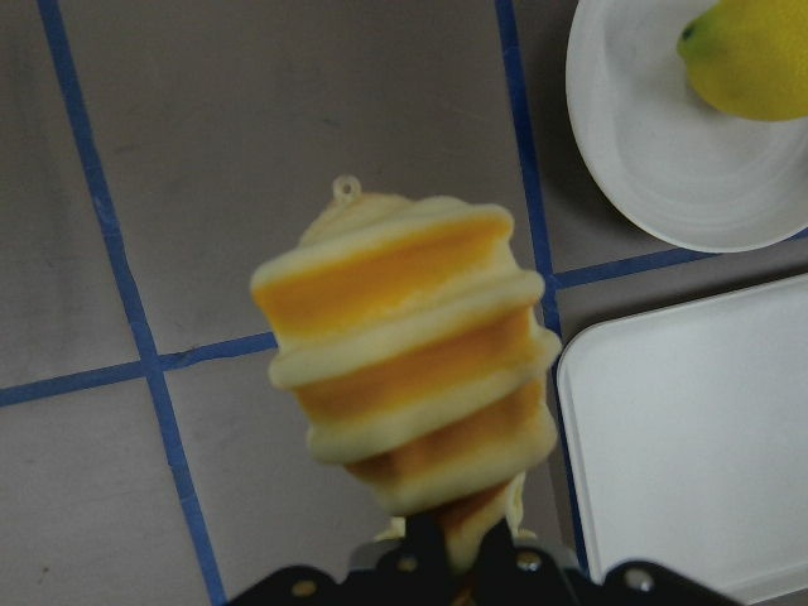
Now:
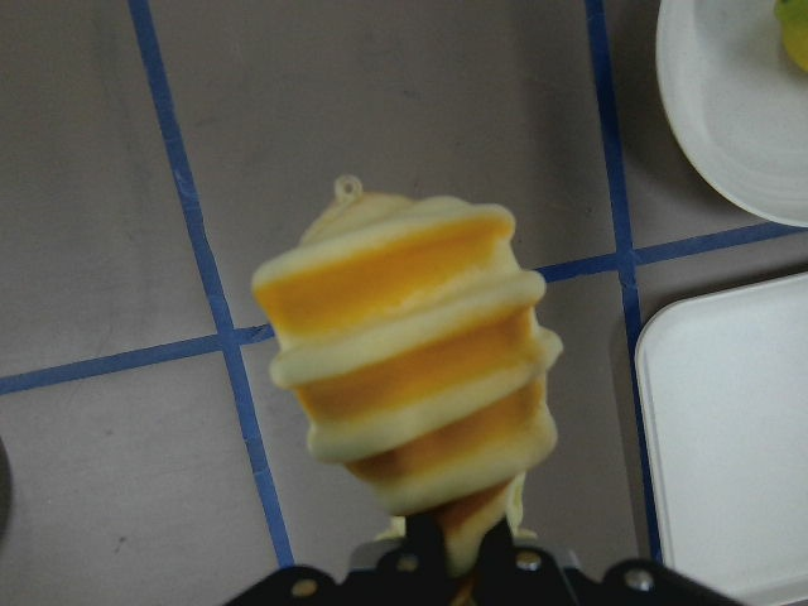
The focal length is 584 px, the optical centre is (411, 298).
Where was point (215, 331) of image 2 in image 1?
[137, 357]
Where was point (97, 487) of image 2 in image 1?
[18, 517]
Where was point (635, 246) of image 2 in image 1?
[555, 271]
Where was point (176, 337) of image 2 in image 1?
[97, 364]
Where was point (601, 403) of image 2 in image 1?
hidden
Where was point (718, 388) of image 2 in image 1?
[639, 407]
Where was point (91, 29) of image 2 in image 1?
[7, 57]
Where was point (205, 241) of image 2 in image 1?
[126, 268]
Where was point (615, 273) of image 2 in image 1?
hidden
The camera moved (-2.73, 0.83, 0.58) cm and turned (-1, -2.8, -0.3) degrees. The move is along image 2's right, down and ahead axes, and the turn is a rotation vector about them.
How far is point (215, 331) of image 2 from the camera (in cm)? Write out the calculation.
In image 1: (137, 357)
Lens distortion: small
Without the rotation = (137, 357) rotated by (1, 2.8, 0.3) degrees = (171, 344)
Disparity in x = 171 - 215 = -44 px
Pixels from centre = 171 - 411 = -240 px
Depth = (focal length · move right - pixels from centre · move ahead) / disparity = (584 · (-2.73) - (-240) · 0.58) / (-44) = (-1594.32 - (-139.2)) / (-44) = -1455.12 / (-44) = 33.1 cm
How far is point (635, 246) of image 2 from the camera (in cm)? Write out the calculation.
In image 1: (555, 271)
Lens distortion: small
Without the rotation = (555, 271) rotated by (1, 2.8, 0.3) degrees = (586, 261)
Disparity in x = 586 - 635 = -49 px
Pixels from centre = 586 - 411 = 175 px
Depth = (focal length · move right - pixels from centre · move ahead) / disparity = (584 · (-2.73) - 175 · 0.58) / (-49) = (-1594.32 - 101.5) / (-49) = -1695.82 / (-49) = 34.6 cm
